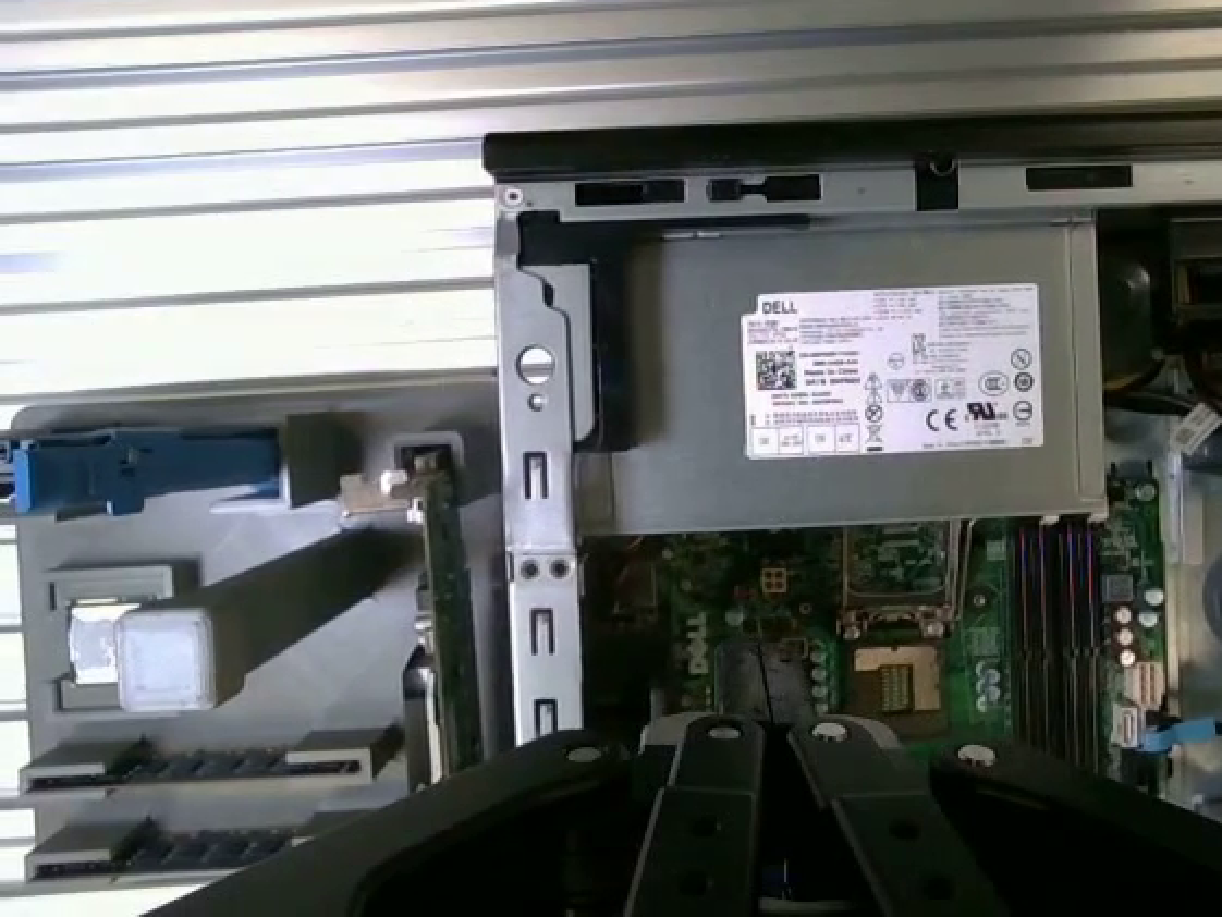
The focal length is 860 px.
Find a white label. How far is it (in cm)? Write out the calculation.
Location: (859, 371)
Endpoints: (745, 377), (1039, 365)
Apparent span = √((1039 − 745)² + (377 − 365)²) = 294 px
Actual span ≈ 7.7 cm
Distance = focal length × actual span / apparent span = 860 × 7.7 / 294 = 22.5 cm
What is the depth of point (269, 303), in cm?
37.7
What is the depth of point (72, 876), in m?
0.350
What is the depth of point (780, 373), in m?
0.223
